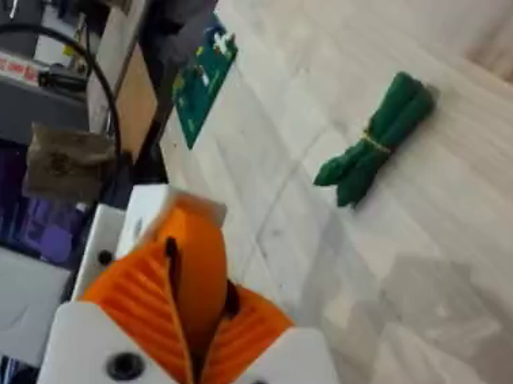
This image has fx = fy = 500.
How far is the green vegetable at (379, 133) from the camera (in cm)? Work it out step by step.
Real size ≈ 8.8 cm
Edges: (336, 188), (421, 82)
Size in the image = √((421 − 336)² + (188 − 82)²) = 136 px
Distance = focal length × real size ÷ size in the image = 500 × 8.8 ÷ 136 = 32.4 cm
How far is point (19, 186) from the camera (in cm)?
200.7
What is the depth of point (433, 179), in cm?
30.8
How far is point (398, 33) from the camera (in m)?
0.37
